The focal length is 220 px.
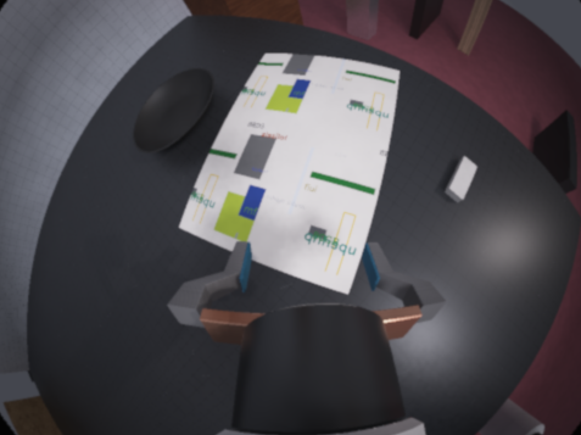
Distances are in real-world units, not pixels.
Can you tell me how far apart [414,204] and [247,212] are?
17.7 centimetres

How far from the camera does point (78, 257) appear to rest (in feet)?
0.981

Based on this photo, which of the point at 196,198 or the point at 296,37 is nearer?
the point at 196,198

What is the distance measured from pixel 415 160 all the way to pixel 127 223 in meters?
0.401

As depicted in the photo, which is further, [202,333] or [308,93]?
[308,93]

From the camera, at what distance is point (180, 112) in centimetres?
29.2

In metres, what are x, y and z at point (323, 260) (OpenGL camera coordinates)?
(0.032, -0.041, -0.211)

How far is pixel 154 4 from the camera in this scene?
312 millimetres

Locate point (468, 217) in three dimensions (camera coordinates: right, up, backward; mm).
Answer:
(192, -1, -186)

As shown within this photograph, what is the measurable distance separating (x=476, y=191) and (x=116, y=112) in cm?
67.5

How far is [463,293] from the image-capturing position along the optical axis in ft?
0.565

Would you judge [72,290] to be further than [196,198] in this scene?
Yes

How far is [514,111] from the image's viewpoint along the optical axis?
789 mm

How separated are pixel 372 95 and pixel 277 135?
0.132m

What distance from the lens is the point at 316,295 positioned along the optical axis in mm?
205

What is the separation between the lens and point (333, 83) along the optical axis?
250 millimetres

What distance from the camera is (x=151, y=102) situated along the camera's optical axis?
291 mm

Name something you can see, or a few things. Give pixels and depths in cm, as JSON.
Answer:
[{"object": "block", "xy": [461, 179], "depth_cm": 18.3}]
